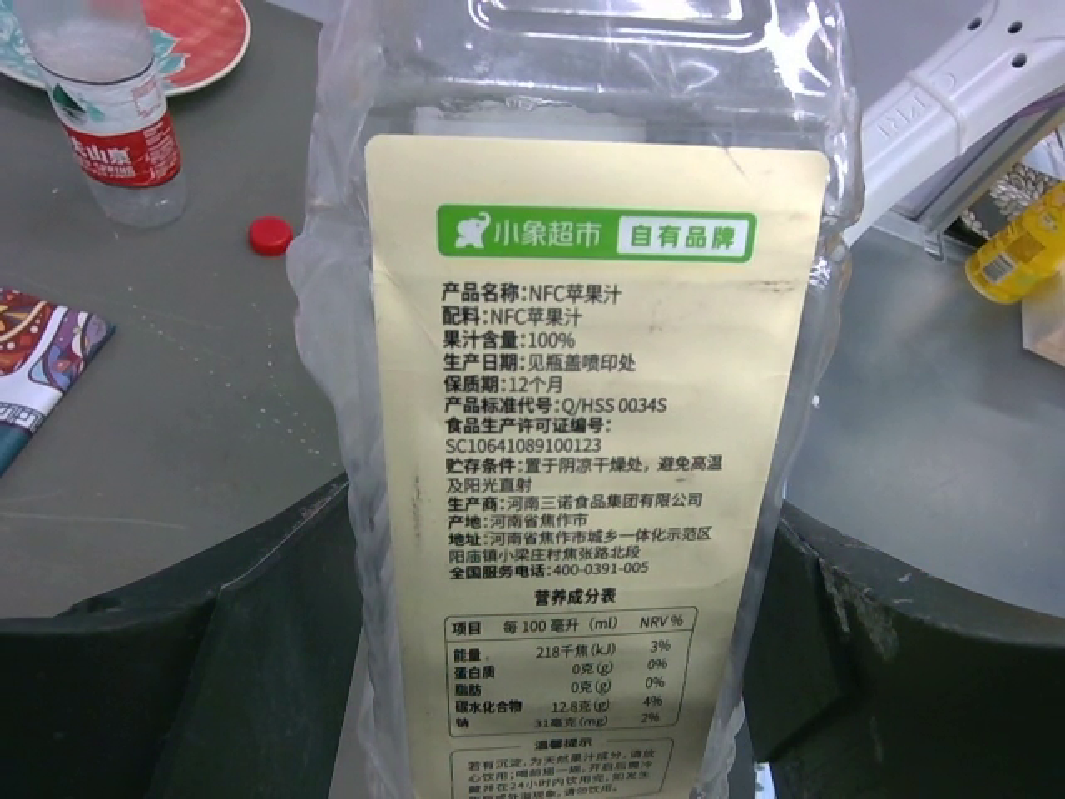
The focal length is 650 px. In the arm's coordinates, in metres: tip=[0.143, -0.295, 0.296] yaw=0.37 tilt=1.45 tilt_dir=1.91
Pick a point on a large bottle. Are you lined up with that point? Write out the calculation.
Large bottle: pixel (90, 45)
Going straight down, the gripper lands at: (545, 484)
Error right in the picture ≈ -0.242 m
Error up in the picture ≈ 0.303 m
Picture right, in the arm's axes = (cos(yaw), sin(yaw)) = (cos(0.37), sin(0.37)) = (0.932, 0.362)
Picture up, in the arm's axes = (-sin(yaw), cos(yaw)) = (-0.362, 0.932)
Move = error right * picture right + error up * picture up = -0.242 * (0.932, 0.362) + 0.303 * (-0.362, 0.932) = (-0.335, 0.195) m
Goal = tip + move = (0.143, -0.295) + (-0.335, 0.195) = (-0.192, -0.100) m
Length of the move = sqrt((-0.335)^2 + 0.195^2) = 0.388 m
Lined up (within 0.02 m)? 0.388 >= 0.02, so no
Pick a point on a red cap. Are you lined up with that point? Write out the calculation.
Red cap: pixel (268, 233)
Going straight down, the gripper lands at: (545, 484)
Error right in the picture ≈ -0.162 m
Error up in the picture ≈ 0.312 m
Picture right, in the arm's axes = (cos(yaw), sin(yaw)) = (cos(0.37), sin(0.37)) = (0.932, 0.362)
Picture up, in the arm's axes = (-sin(yaw), cos(yaw)) = (-0.362, 0.932)
Move = error right * picture right + error up * picture up = -0.162 * (0.932, 0.362) + 0.312 * (-0.362, 0.932) = (-0.264, 0.232) m
Goal = tip + move = (0.143, -0.295) + (-0.264, 0.232) = (-0.121, -0.063) m
Length of the move = sqrt((-0.264)^2 + 0.232^2) = 0.351 m
Lined up (within 0.02 m)? 0.351 >= 0.02, so no
